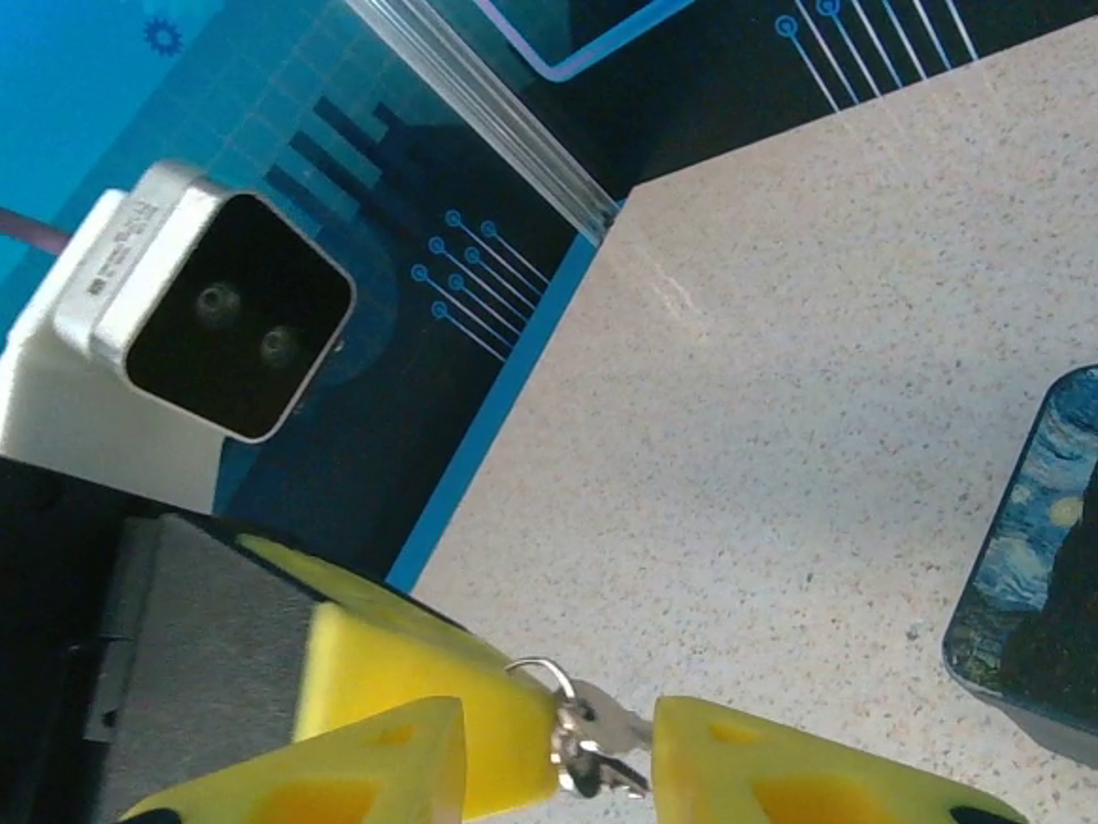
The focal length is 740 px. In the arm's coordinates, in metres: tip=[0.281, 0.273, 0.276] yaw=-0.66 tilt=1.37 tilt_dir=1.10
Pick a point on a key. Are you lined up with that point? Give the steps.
Key: pixel (591, 738)
Going straight down, the gripper lands: below the image
Error right in the image ≈ -0.008 m
Error up in the image ≈ 0.008 m
Image right, in the arm's axes = (cos(yaw), sin(yaw)) = (cos(-0.66), sin(-0.66)) = (0.790, -0.613)
Image up, in the arm's axes = (-sin(yaw), cos(yaw)) = (0.613, 0.790)
Move = error right × image right + error up × image up = -0.008 × (0.790, -0.613) + 0.008 × (0.613, 0.790) = (-0.001, 0.011) m
Goal = tip + move = (0.281, 0.273) + (-0.001, 0.011) = (0.280, 0.284) m
Distance to move = √((-0.001)² + 0.011²) = 0.011 m
Lined up (within 0.02 m)? 0.011 < 0.02, so yes
